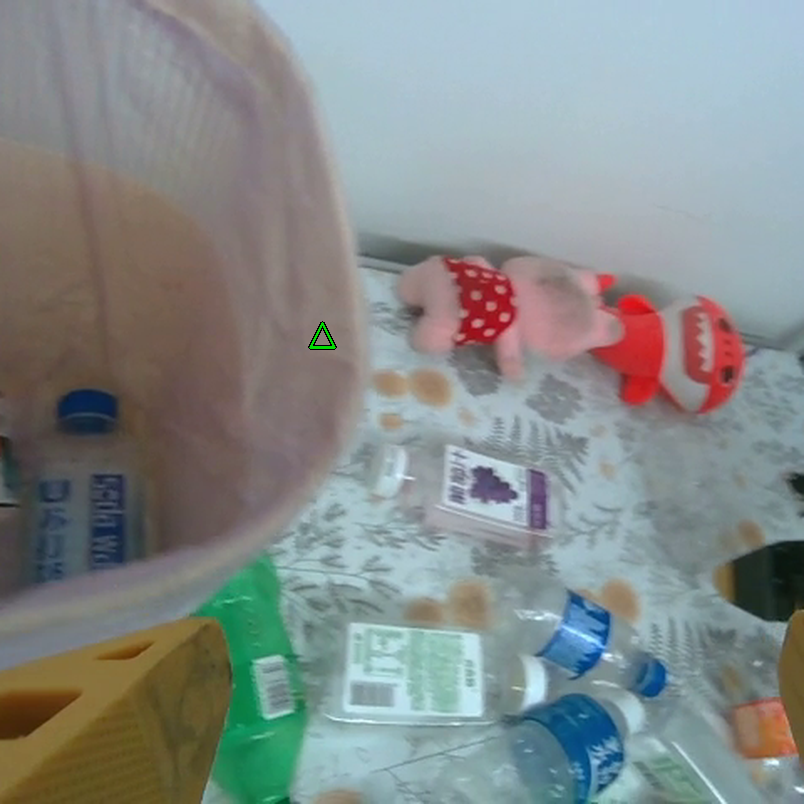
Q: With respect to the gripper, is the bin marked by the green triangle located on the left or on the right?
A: left
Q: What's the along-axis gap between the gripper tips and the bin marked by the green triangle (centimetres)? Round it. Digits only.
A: 13
